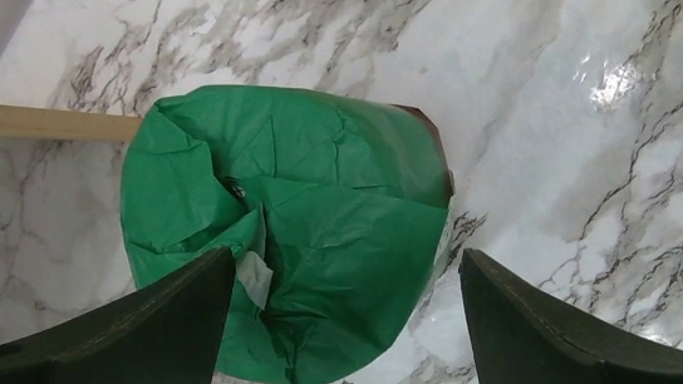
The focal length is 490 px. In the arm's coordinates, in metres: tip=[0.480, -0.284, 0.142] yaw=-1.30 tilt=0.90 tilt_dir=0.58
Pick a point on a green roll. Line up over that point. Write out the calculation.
Green roll: at (325, 191)
Where the gripper would land: (345, 259)
Gap right in the picture ~ -0.007 m
Gap up in the picture ~ 0.021 m
Picture right, in the arm's axes = (cos(yaw), sin(yaw)) = (cos(-1.30), sin(-1.30)) = (0.267, -0.964)
Picture up, in the arm's axes = (-sin(yaw), cos(yaw)) = (0.964, 0.267)
Move = gap right * picture right + gap up * picture up = -0.007 * (0.267, -0.964) + 0.021 * (0.964, 0.267) = (0.018, 0.012) m
Target = tip + move = (0.480, -0.284) + (0.018, 0.012) = (0.498, -0.272) m
Length of the move = sqrt(0.018**2 + 0.012**2) = 0.022 m
Lined up already (within 0.02 m)? 0.022 >= 0.02, so no
